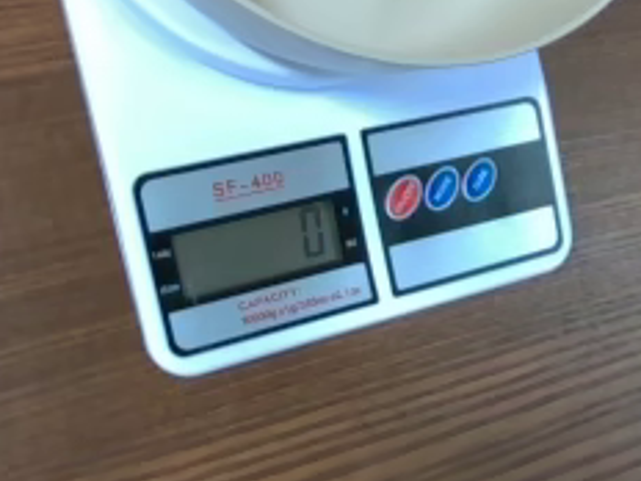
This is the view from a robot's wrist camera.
Please tell me the depth of the surface at column 531, row 34 as seen from the camera.
(A) 31.7cm (B) 44.8cm (C) 22.4cm (D) 63.5cm
(C) 22.4cm
Please tell me the depth of the surface at column 122, row 429 as seen from the camera.
(A) 40.4cm (B) 28.1cm
(B) 28.1cm
Please tell me the depth of the surface at column 598, row 239 as seen from the camera.
(A) 33.5cm (B) 20.5cm (C) 12.6cm (D) 54.8cm
(A) 33.5cm
Please tell me the depth of the surface at column 158, row 440 as seen from the camera.
(A) 28.4cm (B) 43.9cm
(A) 28.4cm
Please tell me the depth of the surface at column 31, row 297 as seen from the camera.
(A) 54.5cm (B) 27.7cm (C) 76.5cm (D) 38.9cm
(B) 27.7cm
